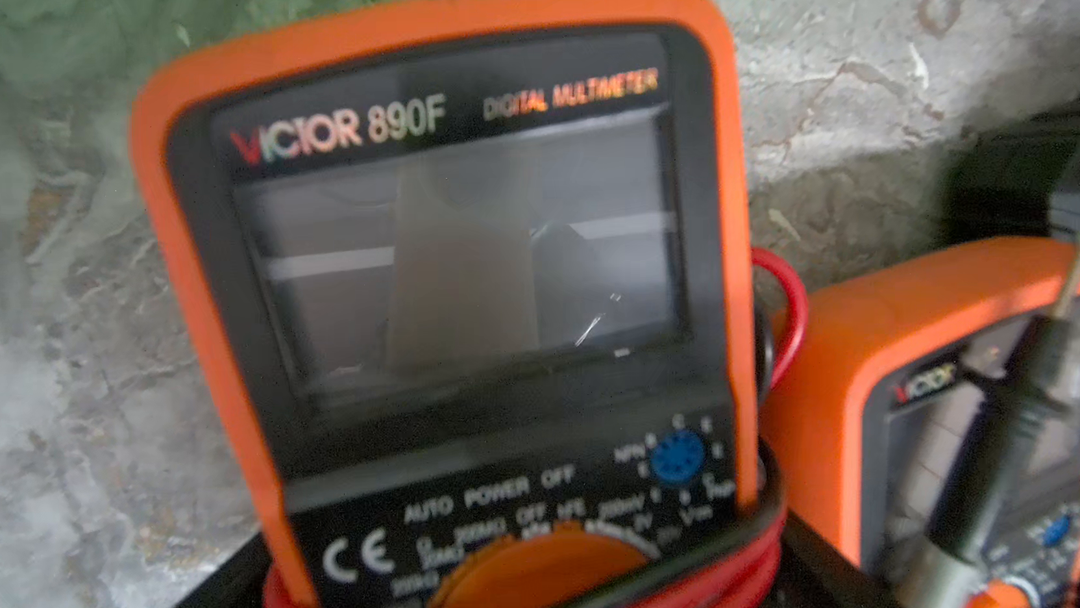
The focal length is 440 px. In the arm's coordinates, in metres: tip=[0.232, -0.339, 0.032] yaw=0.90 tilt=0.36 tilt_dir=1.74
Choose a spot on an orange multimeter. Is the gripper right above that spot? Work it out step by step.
Orange multimeter: pixel (916, 330)
Where the gripper would land: (513, 457)
Error right in the image ≈ 0.069 m
Error up in the image ≈ 0.040 m
Image right, in the arm's axes = (cos(yaw), sin(yaw)) = (cos(0.90), sin(0.90)) = (0.622, 0.783)
Image up, in the arm's axes = (-sin(yaw), cos(yaw)) = (-0.783, 0.622)
Move = error right × image right + error up × image up = 0.069 × (0.622, 0.783) + 0.040 × (-0.783, 0.622) = (0.012, 0.079) m
New position = tip + move = (0.232, -0.339) + (0.012, 0.079) = (0.244, -0.260) m
Length of the move = √(0.012² + 0.079²) = 0.080 m
Lined up (within 0.02 m)? 0.080 ≥ 0.02, so no
